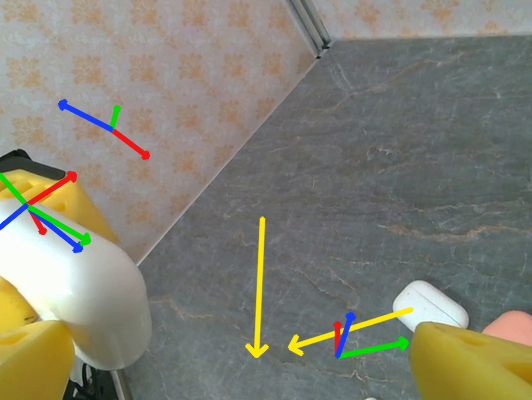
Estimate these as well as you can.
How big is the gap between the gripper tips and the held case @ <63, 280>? roughly 0.047 metres
